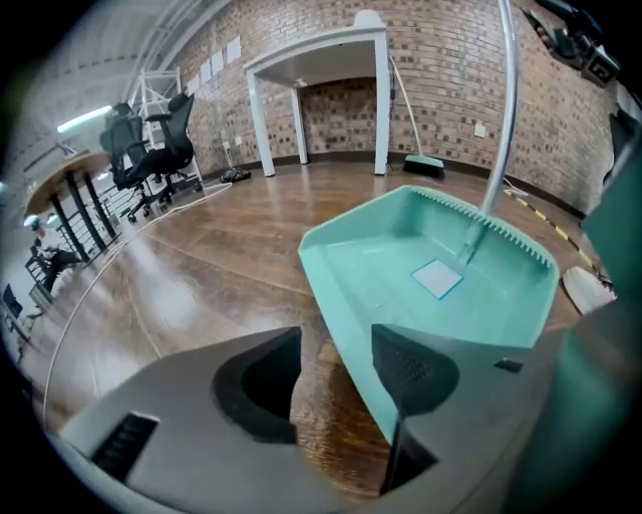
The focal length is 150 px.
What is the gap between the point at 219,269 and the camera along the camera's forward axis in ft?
0.75

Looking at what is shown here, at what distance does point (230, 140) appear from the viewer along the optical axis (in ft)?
4.38

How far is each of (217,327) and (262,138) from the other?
1064mm

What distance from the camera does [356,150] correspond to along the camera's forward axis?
3.617 feet

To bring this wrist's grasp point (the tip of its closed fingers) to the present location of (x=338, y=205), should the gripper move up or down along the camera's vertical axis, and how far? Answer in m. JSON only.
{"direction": "up", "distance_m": 0.186}

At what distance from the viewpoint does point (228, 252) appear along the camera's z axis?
0.27 metres

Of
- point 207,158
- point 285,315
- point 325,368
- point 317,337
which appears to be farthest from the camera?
point 207,158

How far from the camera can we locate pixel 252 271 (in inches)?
8.68

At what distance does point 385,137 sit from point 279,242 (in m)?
0.70

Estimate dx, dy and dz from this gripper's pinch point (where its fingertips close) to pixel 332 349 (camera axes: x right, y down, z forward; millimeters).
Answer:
(-3, 40, 21)

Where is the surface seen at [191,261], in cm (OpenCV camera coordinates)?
(-28.8, 1.7, 25.4)

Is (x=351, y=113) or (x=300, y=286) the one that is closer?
(x=300, y=286)

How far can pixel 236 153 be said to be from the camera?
142.6 centimetres

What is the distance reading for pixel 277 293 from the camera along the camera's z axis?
0.19 metres

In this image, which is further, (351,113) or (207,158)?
(207,158)

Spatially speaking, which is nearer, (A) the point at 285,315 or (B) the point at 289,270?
(A) the point at 285,315

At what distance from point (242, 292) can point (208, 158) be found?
2510 mm

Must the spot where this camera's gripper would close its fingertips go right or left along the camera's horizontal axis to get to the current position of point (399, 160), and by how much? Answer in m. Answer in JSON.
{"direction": "right", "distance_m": 0.569}

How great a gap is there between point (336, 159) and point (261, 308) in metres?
1.38

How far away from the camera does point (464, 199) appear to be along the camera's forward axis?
1.431ft

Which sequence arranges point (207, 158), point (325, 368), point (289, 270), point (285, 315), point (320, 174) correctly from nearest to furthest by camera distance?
1. point (325, 368)
2. point (285, 315)
3. point (289, 270)
4. point (320, 174)
5. point (207, 158)

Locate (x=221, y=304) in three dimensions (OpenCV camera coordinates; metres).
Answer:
(-0.144, 0.069, 0.174)

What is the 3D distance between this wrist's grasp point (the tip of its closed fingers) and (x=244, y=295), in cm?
14.2

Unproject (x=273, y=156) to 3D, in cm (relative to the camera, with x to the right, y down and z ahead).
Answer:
(-56.1, -100.5, 135.0)

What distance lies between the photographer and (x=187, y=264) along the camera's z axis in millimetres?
248

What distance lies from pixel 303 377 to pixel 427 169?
97.7cm

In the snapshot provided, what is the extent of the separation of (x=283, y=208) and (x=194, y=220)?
37.4 cm
